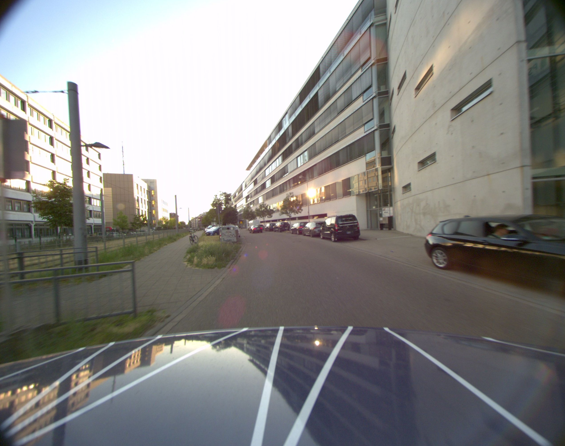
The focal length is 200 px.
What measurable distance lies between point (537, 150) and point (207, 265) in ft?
48.0

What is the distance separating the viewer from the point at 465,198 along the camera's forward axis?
8824 millimetres

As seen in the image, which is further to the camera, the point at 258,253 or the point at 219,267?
the point at 258,253

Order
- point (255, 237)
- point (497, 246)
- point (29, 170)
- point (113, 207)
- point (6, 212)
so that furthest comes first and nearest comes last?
1. point (113, 207)
2. point (29, 170)
3. point (6, 212)
4. point (255, 237)
5. point (497, 246)

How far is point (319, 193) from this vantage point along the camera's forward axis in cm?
3022

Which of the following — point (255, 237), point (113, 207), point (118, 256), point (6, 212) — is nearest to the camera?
point (118, 256)

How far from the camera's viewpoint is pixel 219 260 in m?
8.68

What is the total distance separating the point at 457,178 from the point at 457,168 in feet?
1.46

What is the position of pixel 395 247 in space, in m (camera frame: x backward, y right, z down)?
(-10.36, 5.75, 1.24)

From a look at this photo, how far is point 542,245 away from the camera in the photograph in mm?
4273

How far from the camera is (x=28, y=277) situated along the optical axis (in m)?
6.13

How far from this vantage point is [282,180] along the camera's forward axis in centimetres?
4467

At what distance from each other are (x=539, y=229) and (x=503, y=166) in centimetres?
440

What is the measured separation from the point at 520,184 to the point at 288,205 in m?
23.2

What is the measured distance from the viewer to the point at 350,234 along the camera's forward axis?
43.9ft

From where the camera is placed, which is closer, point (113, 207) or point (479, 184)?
point (479, 184)

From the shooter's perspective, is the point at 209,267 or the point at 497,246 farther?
the point at 209,267

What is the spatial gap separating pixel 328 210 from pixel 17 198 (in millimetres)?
44988

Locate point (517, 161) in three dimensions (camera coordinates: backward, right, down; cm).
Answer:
(-663, 763, -198)

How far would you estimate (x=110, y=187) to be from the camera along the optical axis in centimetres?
6848

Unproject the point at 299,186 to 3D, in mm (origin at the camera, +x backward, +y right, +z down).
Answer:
(-36434, 2946, -6555)

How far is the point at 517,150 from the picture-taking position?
661 cm

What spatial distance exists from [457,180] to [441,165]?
1400mm
